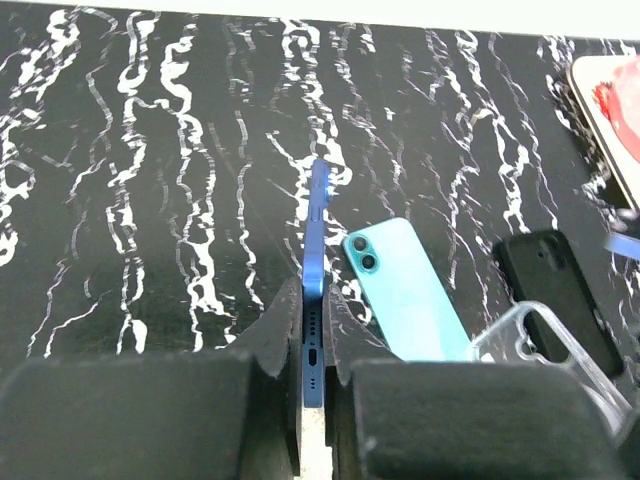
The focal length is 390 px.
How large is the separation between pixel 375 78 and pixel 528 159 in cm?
19.5

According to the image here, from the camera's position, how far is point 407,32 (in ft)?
1.544

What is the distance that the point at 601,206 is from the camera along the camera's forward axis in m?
0.432

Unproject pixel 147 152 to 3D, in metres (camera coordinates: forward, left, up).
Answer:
(0.351, 0.158, 0.083)

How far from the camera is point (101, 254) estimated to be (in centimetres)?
31.3

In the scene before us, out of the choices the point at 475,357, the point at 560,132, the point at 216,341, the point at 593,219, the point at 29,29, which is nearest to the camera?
the point at 216,341

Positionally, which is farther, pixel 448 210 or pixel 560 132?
pixel 560 132

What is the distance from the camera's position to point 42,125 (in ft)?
1.120

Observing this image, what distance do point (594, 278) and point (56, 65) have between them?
1.869 ft

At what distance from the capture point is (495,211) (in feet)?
1.317

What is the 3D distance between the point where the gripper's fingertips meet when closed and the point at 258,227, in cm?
20.7

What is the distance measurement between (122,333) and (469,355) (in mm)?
284

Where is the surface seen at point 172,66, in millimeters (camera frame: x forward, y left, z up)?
(389, 150, 178)

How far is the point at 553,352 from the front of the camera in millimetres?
352

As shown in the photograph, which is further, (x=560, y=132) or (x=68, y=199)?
(x=560, y=132)

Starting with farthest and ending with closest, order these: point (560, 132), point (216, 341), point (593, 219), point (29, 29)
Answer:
point (560, 132) → point (593, 219) → point (29, 29) → point (216, 341)

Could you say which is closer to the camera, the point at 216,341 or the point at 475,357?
the point at 216,341

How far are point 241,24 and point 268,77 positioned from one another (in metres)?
0.077

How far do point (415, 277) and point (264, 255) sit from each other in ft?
0.445

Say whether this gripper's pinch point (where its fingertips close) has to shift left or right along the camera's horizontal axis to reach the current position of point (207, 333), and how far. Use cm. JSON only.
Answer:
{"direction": "left", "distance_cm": 8.8}

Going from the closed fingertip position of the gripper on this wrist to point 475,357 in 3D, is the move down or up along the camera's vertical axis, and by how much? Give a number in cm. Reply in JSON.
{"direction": "down", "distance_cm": 7.9}

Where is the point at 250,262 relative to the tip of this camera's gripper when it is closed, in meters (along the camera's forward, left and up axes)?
(0.184, 0.059, 0.003)

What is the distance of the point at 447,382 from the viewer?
37 millimetres

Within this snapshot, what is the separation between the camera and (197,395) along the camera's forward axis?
3.7cm

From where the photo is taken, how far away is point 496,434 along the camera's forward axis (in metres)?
0.031

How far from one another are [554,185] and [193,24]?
43.0 cm

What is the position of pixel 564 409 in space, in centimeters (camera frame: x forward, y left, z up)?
(3.2, -2.0, -1.4)
